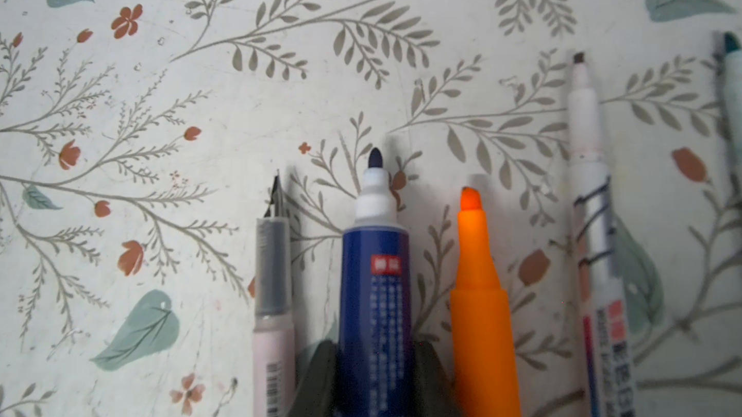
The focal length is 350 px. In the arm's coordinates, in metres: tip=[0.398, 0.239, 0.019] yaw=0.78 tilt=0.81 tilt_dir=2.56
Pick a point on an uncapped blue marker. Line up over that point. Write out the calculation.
Uncapped blue marker: pixel (373, 269)
Spot straight below the gripper: (373, 361)
Offset right in the picture ≈ 0.002 m
Offset up in the picture ≈ 0.022 m
Picture right, in the arm's axes = (cos(yaw), sin(yaw)) = (cos(0.78), sin(0.78)) = (0.711, 0.703)
Picture up, in the arm's axes = (-sin(yaw), cos(yaw)) = (-0.703, 0.711)
Move = offset right × picture right + offset up × picture up = 0.002 × (0.711, 0.703) + 0.022 × (-0.703, 0.711) = (-0.014, 0.017) m
New position = tip + move = (0.398, 0.239) + (-0.014, 0.017) = (0.384, 0.256) m
Length of the move = √((-0.014)² + 0.017²) = 0.022 m
Lined up before moving (within 0.02 m)? 0.022 ≥ 0.02, so no
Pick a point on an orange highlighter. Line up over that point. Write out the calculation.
Orange highlighter: pixel (482, 291)
Spot straight below the gripper: (373, 361)
Offset right in the picture ≈ 0.030 m
Offset up in the picture ≈ 0.017 m
Picture right, in the arm's axes = (cos(yaw), sin(yaw)) = (cos(0.78), sin(0.78)) = (0.711, 0.703)
Picture up, in the arm's axes = (-sin(yaw), cos(yaw)) = (-0.703, 0.711)
Move = offset right × picture right + offset up × picture up = 0.030 × (0.711, 0.703) + 0.017 × (-0.703, 0.711) = (0.009, 0.033) m
New position = tip + move = (0.398, 0.239) + (0.009, 0.033) = (0.407, 0.272) m
Length of the move = √(0.009² + 0.033²) = 0.034 m
Lined up before moving (within 0.02 m)? 0.034 ≥ 0.02, so no
